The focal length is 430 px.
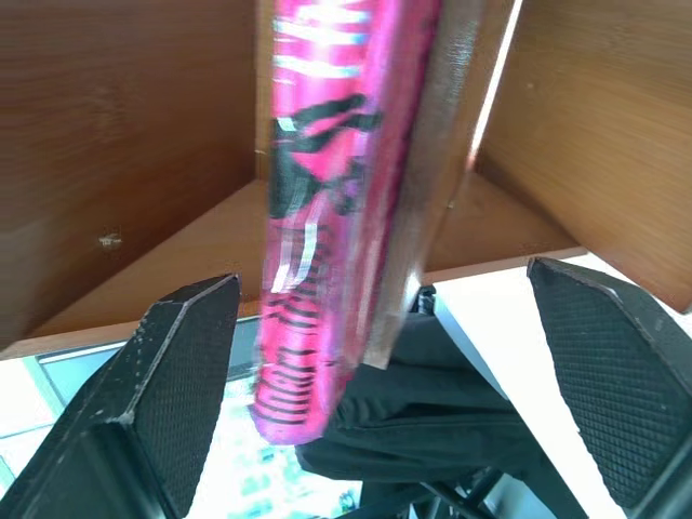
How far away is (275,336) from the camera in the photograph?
105 millimetres

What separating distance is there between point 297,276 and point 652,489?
0.238ft

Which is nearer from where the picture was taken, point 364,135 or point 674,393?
point 674,393

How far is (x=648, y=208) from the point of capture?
0.733 feet

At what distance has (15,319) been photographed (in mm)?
160

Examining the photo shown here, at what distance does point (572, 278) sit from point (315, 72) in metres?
0.066

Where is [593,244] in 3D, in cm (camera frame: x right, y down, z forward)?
(15.1, -1.1, 25.8)

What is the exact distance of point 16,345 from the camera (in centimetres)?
16.1

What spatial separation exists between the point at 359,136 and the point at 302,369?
0.192ft

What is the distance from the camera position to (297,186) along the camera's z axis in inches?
3.40

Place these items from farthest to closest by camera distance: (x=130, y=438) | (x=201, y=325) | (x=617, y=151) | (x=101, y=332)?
(x=617, y=151)
(x=101, y=332)
(x=201, y=325)
(x=130, y=438)

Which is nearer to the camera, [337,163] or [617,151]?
[337,163]

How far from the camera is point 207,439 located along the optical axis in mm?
82

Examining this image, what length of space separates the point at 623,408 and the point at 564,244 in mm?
199

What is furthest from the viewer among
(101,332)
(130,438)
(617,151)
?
(617,151)

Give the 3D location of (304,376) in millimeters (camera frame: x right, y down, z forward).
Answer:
(-10, 29, 109)

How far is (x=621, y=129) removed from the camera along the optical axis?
0.757 ft

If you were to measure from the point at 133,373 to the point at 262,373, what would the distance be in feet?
0.169

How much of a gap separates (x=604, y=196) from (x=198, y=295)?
248 mm

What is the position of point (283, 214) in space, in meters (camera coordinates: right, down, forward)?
(-0.013, -0.010, 0.089)

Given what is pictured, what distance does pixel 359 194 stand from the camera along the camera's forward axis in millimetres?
91

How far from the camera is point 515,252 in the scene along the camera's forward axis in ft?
0.758

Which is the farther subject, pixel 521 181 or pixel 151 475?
pixel 521 181
